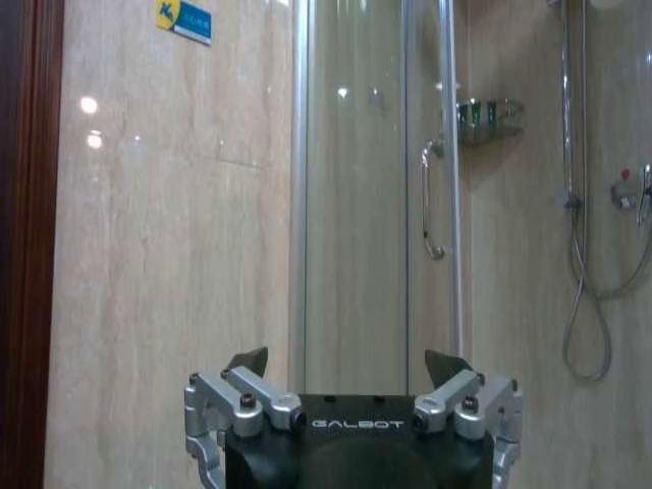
- How far from the camera would you say the spot at (262, 296) is?
a: 86 centimetres
b: 60 centimetres
- a
- how far apart the spot at (75, 338) and the spot at (236, 118)
a: 107 centimetres
b: 231 centimetres
c: 23 centimetres
d: 50 centimetres
- d
- Let me know the depth of the spot at (75, 338).
a: 136 centimetres
b: 64 centimetres
- b
- How far is the spot at (487, 303) from me, looking through this camera?
a: 82 centimetres
b: 135 centimetres
- b
- Answer this for the image: the spot at (601, 355) closer to the camera than the spot at (125, 83)?
a: Yes
b: No
- b
- Give the depth of the spot at (236, 118) relative to the camera.
a: 28 centimetres
b: 41 centimetres
c: 59 centimetres
d: 85 centimetres
- d
- What's the distance to the spot at (25, 108) from the camera position?
a: 37 centimetres
b: 61 centimetres
c: 99 centimetres
d: 161 centimetres
- b
